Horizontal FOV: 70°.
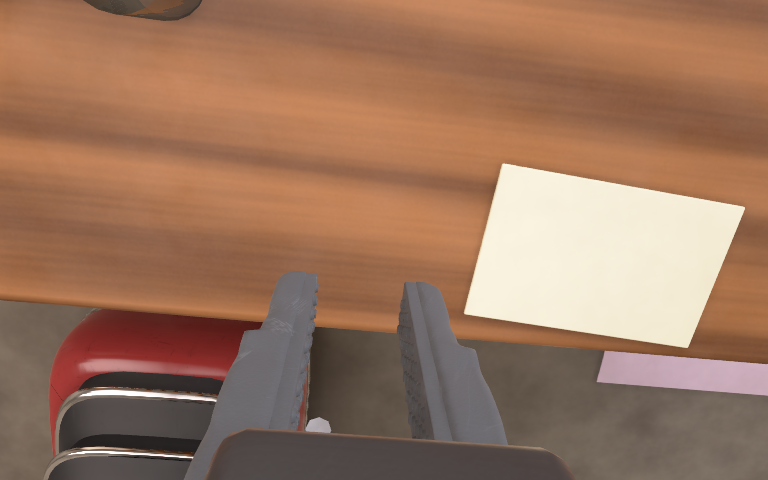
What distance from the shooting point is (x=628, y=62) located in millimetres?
279

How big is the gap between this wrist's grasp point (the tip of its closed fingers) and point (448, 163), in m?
0.145

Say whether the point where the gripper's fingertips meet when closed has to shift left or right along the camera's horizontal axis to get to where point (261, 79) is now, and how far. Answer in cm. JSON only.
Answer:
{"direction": "left", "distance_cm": 5.3}

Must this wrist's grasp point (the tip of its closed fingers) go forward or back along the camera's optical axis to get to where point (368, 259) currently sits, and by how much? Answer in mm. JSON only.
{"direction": "forward", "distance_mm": 142}

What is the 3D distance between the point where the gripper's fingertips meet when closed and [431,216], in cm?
14.2

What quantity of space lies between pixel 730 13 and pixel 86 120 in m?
0.326

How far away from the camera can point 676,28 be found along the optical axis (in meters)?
0.275

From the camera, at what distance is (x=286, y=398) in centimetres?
10.5

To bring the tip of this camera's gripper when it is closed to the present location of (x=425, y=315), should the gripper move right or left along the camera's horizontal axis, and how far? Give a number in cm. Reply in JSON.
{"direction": "right", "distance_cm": 1.9}

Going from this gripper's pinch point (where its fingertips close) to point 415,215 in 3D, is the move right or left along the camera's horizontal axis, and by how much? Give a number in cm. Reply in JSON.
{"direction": "right", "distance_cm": 2.5}

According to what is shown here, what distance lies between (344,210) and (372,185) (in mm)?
21

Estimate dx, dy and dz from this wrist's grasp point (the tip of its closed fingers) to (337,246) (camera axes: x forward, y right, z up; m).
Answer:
(0.138, -0.018, 0.015)

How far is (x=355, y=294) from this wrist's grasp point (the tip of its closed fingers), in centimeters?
14.9

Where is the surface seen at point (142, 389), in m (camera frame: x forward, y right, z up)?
(0.914, -0.399, -0.247)

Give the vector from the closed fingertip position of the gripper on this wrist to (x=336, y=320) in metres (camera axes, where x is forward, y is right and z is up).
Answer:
(0.153, -0.020, -0.028)

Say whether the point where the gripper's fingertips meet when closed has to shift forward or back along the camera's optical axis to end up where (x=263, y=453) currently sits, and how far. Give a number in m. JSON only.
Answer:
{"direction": "back", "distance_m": 0.123}

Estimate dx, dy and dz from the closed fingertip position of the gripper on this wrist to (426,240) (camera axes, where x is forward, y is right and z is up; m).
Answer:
(0.139, 0.031, 0.019)

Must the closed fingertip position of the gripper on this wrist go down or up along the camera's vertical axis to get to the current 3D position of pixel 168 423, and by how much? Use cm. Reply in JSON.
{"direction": "down", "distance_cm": 28.4}

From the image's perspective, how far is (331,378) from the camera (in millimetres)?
1224

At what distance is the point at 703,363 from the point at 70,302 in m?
1.310
